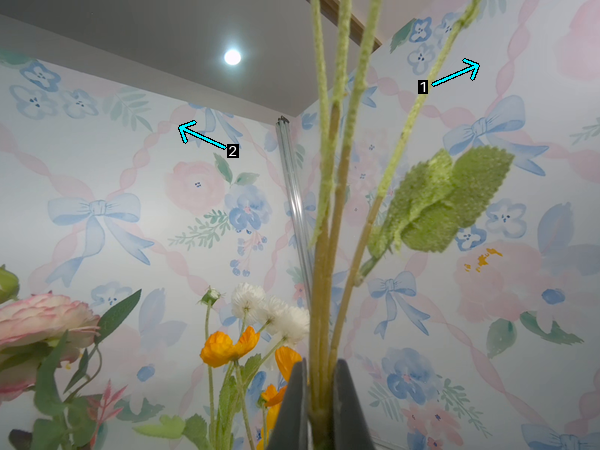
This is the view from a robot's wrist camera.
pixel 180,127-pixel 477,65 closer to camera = pixel 477,65
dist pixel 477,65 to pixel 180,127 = 705 millimeters
